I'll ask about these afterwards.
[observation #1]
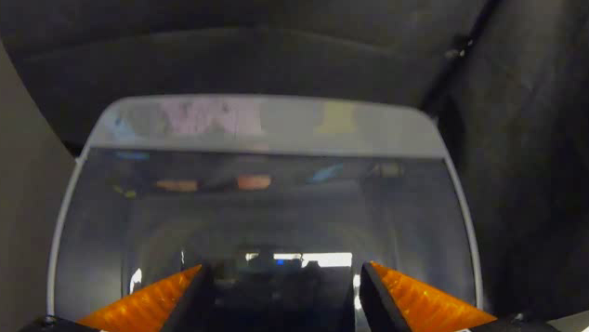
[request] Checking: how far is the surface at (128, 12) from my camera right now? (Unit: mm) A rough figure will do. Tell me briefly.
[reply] 507 mm or so.
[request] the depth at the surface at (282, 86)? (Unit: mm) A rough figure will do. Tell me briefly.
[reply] 795 mm, roughly.
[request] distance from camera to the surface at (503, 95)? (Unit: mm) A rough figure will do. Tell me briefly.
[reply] The depth is 616 mm.
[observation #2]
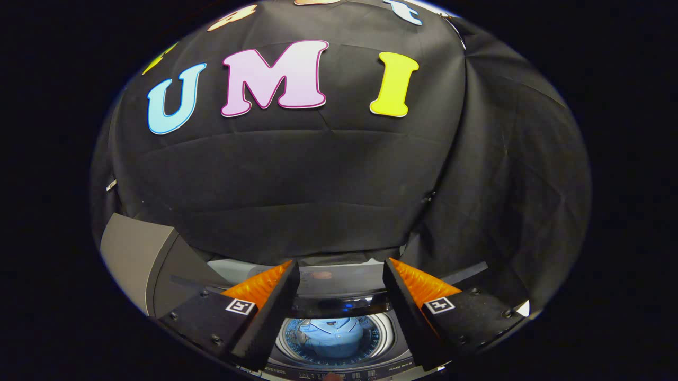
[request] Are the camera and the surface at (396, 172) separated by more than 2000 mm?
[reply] no
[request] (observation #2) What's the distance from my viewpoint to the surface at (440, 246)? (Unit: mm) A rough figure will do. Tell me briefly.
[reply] Depth: 764 mm.
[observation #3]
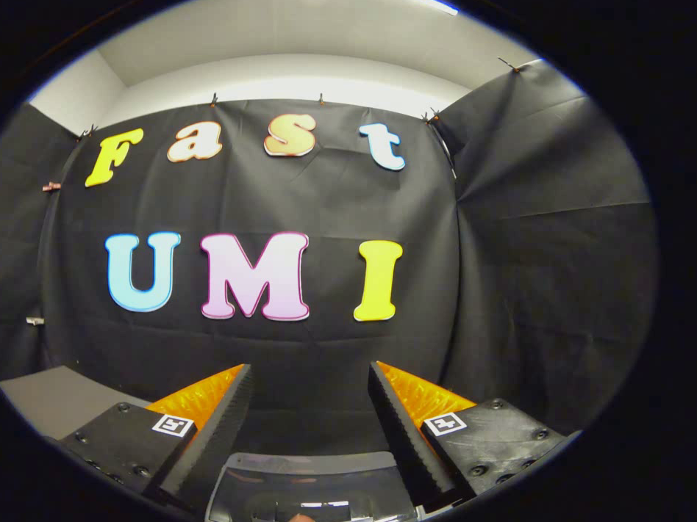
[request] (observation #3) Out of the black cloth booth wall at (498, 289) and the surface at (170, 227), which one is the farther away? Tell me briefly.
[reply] The black cloth booth wall at (498, 289) is farther.
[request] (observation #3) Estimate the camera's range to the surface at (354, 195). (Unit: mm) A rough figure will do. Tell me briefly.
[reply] Looks like 752 mm.
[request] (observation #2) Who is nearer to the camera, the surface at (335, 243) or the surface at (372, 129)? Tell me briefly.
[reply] I'd say the surface at (372, 129).
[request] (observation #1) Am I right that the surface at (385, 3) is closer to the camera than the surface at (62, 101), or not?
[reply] yes
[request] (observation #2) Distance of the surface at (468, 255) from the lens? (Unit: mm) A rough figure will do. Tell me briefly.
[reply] 586 mm or so.
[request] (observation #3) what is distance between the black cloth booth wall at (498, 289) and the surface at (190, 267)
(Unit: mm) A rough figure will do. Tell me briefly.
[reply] That's roughly 989 mm.
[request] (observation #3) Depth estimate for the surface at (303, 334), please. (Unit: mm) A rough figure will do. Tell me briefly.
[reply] The surface at (303, 334) sits about 694 mm away.
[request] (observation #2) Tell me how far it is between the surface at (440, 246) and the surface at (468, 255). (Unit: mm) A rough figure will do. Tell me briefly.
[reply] Somewhere around 192 mm.
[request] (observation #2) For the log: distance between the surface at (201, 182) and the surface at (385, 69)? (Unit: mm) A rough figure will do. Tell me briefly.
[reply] roughly 847 mm
